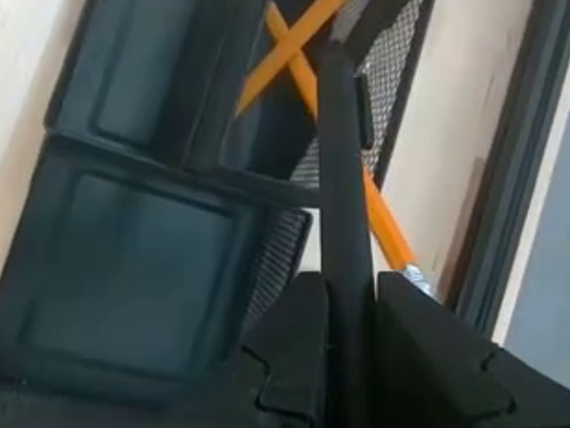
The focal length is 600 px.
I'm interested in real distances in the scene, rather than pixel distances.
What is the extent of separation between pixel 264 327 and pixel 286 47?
0.491ft

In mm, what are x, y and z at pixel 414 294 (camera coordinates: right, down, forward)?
(21, 13, 96)

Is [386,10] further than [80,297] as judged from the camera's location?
No

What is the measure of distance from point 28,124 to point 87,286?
7.2 centimetres

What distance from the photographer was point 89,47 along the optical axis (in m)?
0.25

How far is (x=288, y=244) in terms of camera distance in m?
0.25

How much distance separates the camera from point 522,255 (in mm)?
317

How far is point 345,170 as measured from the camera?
0.12 meters

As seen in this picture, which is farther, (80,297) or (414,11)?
(80,297)

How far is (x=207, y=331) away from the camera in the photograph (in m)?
0.28

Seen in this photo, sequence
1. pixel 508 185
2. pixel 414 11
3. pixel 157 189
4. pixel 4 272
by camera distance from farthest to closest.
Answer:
pixel 508 185
pixel 157 189
pixel 4 272
pixel 414 11

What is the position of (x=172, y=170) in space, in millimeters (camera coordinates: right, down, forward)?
(-49, -19, 264)

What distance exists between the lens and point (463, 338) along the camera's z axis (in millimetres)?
78

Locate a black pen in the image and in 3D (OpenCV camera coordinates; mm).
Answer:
(342, 150), at (11, -13, 117)

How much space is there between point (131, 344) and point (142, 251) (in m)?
0.04

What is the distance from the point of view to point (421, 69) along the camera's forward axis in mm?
309

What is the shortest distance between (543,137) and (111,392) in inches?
9.69

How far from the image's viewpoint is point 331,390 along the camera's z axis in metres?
0.09
